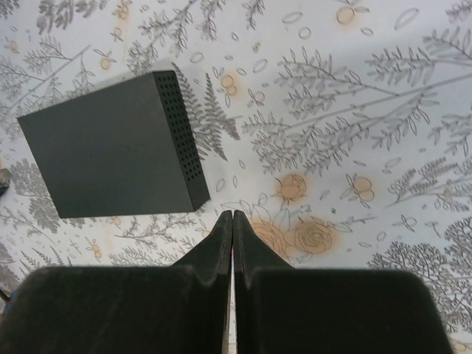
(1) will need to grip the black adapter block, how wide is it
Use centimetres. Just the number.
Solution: 9.6
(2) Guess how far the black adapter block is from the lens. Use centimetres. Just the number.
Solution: 21.8
